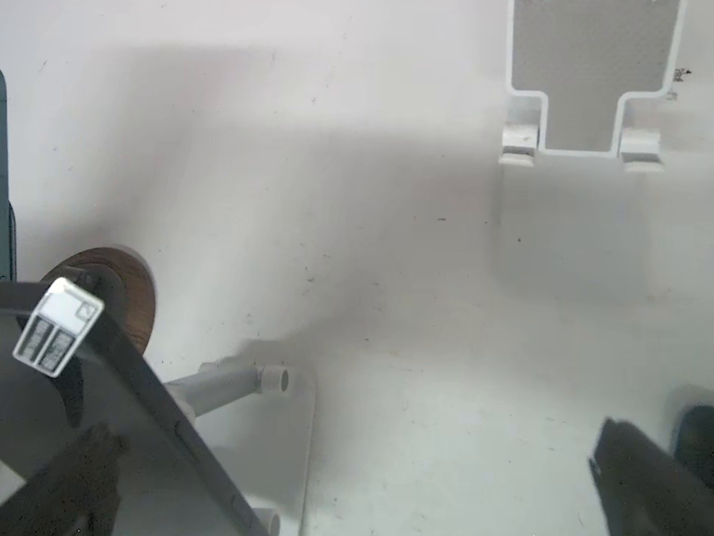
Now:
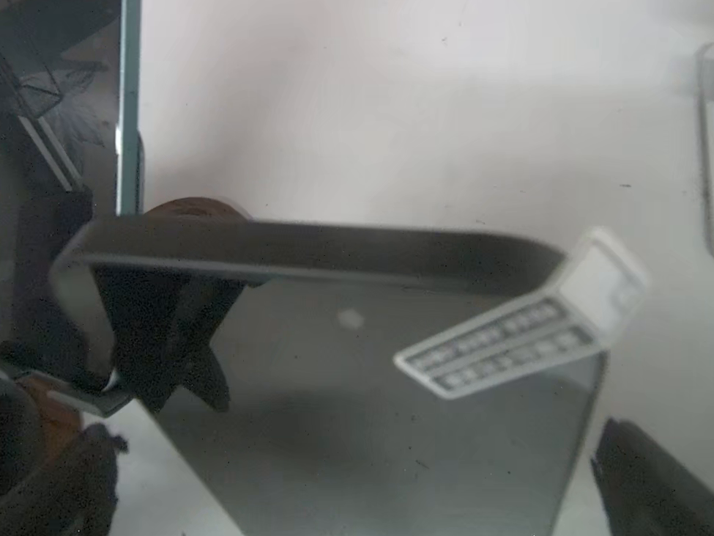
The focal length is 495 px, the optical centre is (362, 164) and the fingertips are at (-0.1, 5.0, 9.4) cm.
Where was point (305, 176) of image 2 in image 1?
[193, 224]
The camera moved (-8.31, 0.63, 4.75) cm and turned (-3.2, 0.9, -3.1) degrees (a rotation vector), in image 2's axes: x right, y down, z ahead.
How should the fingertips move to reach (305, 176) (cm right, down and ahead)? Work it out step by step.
In image 1: (193, 224)
Lens distortion: small
Corrected for the turn = (193, 224) rotated by (3.2, -0.9, 3.1) degrees = (183, 187)
Parallax in x = 183 - 305 = -122 px
Pixels from centre = 183 - 362 = -179 px
Depth = (focal length * move right - pixels from centre * move ahead) / parallax = (495 * (-8.31) - (-179) * 4.75) / (-122) = (-4113.45 - (-850.25)) / (-122) = -3263.2 / (-122) = 26.7 cm
Right of the camera = (x - centre x) * depth / focal length = (305 - 362) * 26.7 / 495 = -3.1 cm
Down from the camera = (y - centre y) * depth / focal length = (176 - 164) * 26.7 / 495 = 0.6 cm
From the fingertips = (right, down, depth) - fingertips = (-3.1, 0.6, 26.7) - (-0.1, 5.0, 9.4) = (-3.0, -4.4, 17.3) cm
Between the fingers? no
